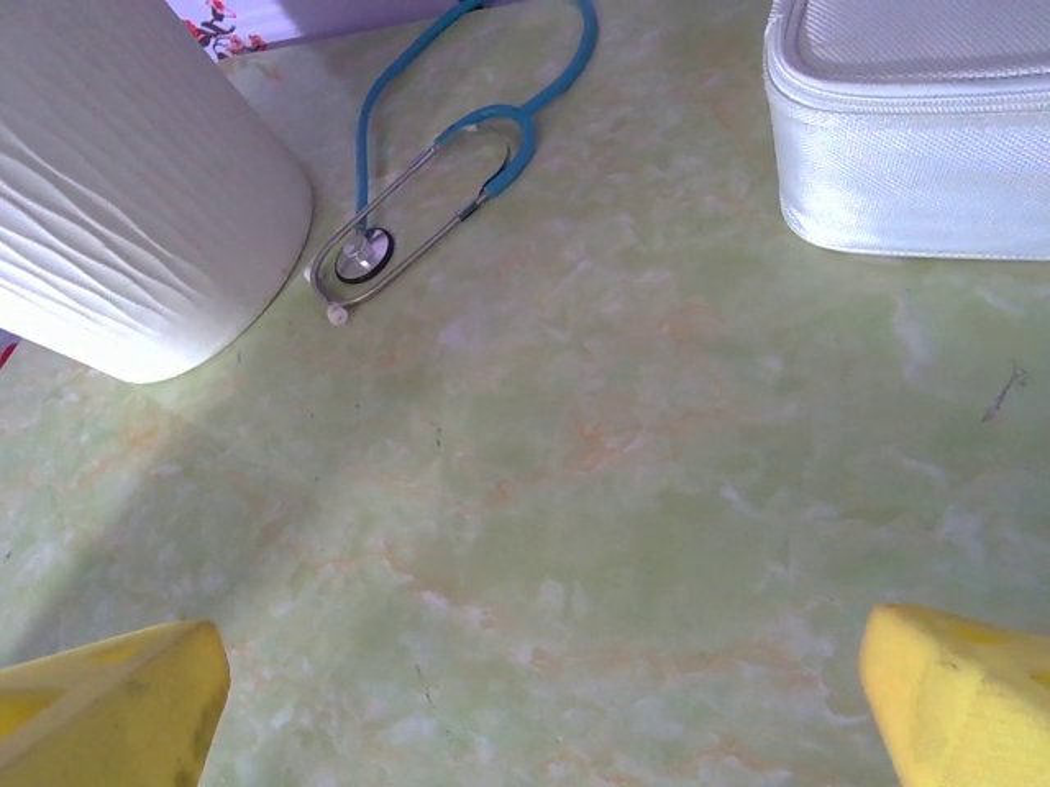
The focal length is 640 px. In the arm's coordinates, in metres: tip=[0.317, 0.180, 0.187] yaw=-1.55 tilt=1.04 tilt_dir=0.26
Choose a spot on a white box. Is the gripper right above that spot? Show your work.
White box: at (909, 105)
Going straight down, the gripper lands at: (730, 729)
Offset right in the picture ≈ 0.107 m
Offset up in the picture ≈ 0.178 m
Picture right, in the arm's axes = (cos(yaw), sin(yaw)) = (cos(-1.55), sin(-1.55)) = (0.021, -1.000)
Picture up, in the arm's axes = (-sin(yaw), cos(yaw)) = (1.000, 0.021)
Move = offset right × picture right + offset up × picture up = 0.107 × (0.021, -1.000) + 0.178 × (1.000, 0.021) = (0.180, -0.103) m
Target = tip + move = (0.317, 0.180) + (0.180, -0.103) = (0.497, 0.077) m
Length of the move = √(0.180² + (-0.103)²) = 0.207 m
Lined up (within 0.02 m)? 0.207 ≥ 0.02, so no
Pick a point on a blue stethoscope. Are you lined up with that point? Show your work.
Blue stethoscope: at (355, 254)
Going straight down, the gripper lands at: (730, 729)
Offset right in the picture ≈ -0.189 m
Offset up in the picture ≈ 0.290 m
Picture right, in the arm's axes = (cos(yaw), sin(yaw)) = (cos(-1.55), sin(-1.55)) = (0.021, -1.000)
Picture up, in the arm's axes = (-sin(yaw), cos(yaw)) = (1.000, 0.021)
Move = offset right × picture right + offset up × picture up = -0.189 × (0.021, -1.000) + 0.290 × (1.000, 0.021) = (0.286, 0.195) m
Target = tip + move = (0.317, 0.180) + (0.286, 0.195) = (0.603, 0.375) m
Length of the move = √(0.286² + 0.195²) = 0.346 m
Lined up (within 0.02 m)? 0.346 ≥ 0.02, so no
